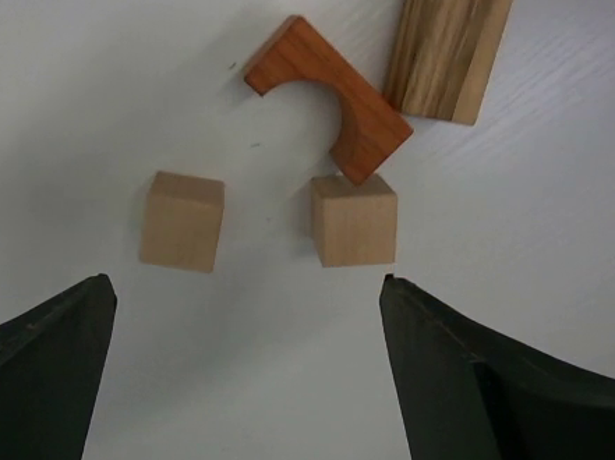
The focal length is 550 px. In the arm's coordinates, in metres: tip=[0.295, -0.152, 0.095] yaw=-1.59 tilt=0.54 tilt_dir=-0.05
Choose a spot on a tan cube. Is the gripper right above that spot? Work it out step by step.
Tan cube: at (183, 220)
Where the gripper would land: (247, 194)
Offset right in the picture ≈ -0.025 m
Offset up in the picture ≈ -0.002 m
Picture right, in the arm's axes = (cos(yaw), sin(yaw)) = (cos(-1.59), sin(-1.59)) = (-0.019, -1.000)
Picture up, in the arm's axes = (-sin(yaw), cos(yaw)) = (1.000, -0.019)
Move = offset right × picture right + offset up × picture up = -0.025 × (-0.019, -1.000) + (-0.002) × (1.000, -0.019) = (-0.002, 0.025) m
Goal = tip + move = (0.295, -0.152) + (-0.002, 0.025) = (0.293, -0.127) m
Length of the move = √((-0.002)² + 0.025²) = 0.025 m
Lined up (within 0.02 m)? 0.025 ≥ 0.02, so no
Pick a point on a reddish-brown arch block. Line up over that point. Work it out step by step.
Reddish-brown arch block: at (342, 87)
Where the gripper would land: (247, 194)
Offset right in the picture ≈ 0.034 m
Offset up in the picture ≈ 0.048 m
Picture right, in the arm's axes = (cos(yaw), sin(yaw)) = (cos(-1.59), sin(-1.59)) = (-0.019, -1.000)
Picture up, in the arm's axes = (-sin(yaw), cos(yaw)) = (1.000, -0.019)
Move = offset right × picture right + offset up × picture up = 0.034 × (-0.019, -1.000) + 0.048 × (1.000, -0.019) = (0.047, -0.035) m
Goal = tip + move = (0.295, -0.152) + (0.047, -0.035) = (0.342, -0.187) m
Length of the move = √(0.047² + (-0.035)²) = 0.059 m
Lined up already (within 0.02 m)? 0.059 ≥ 0.02, so no
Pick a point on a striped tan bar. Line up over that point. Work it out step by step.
Striped tan bar: at (452, 29)
Where the gripper would land: (247, 194)
Offset right in the picture ≈ 0.072 m
Offset up in the picture ≈ 0.067 m
Picture right, in the arm's axes = (cos(yaw), sin(yaw)) = (cos(-1.59), sin(-1.59)) = (-0.019, -1.000)
Picture up, in the arm's axes = (-sin(yaw), cos(yaw)) = (1.000, -0.019)
Move = offset right × picture right + offset up × picture up = 0.072 × (-0.019, -1.000) + 0.067 × (1.000, -0.019) = (0.066, -0.073) m
Goal = tip + move = (0.295, -0.152) + (0.066, -0.073) = (0.361, -0.225) m
Length of the move = √(0.066² + (-0.073)²) = 0.098 m
Lined up already (within 0.02 m)? 0.098 ≥ 0.02, so no
